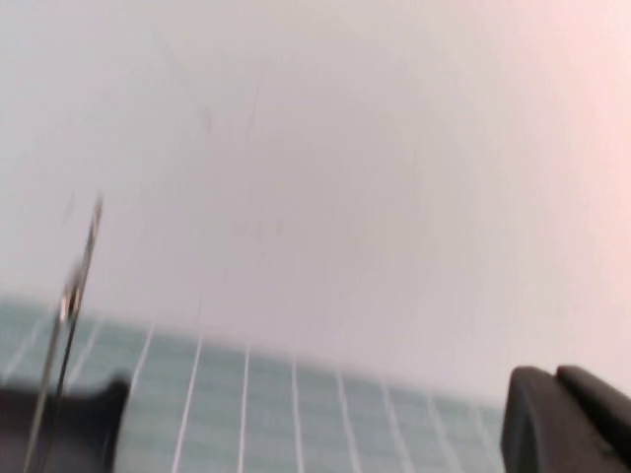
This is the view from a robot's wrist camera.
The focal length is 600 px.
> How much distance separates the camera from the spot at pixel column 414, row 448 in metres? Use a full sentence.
Measured from the camera, the spot at pixel column 414, row 448 is 0.511 m away.
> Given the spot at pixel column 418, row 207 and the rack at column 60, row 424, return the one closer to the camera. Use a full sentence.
Looking at the spot at pixel column 418, row 207 and the rack at column 60, row 424, what sits nearer the lens is the rack at column 60, row 424.
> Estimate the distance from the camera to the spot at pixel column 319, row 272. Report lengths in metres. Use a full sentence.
The distance from the camera to the spot at pixel column 319, row 272 is 0.566 m.
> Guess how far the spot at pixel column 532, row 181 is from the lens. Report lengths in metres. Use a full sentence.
The spot at pixel column 532, row 181 lies at roughly 0.551 m from the camera.
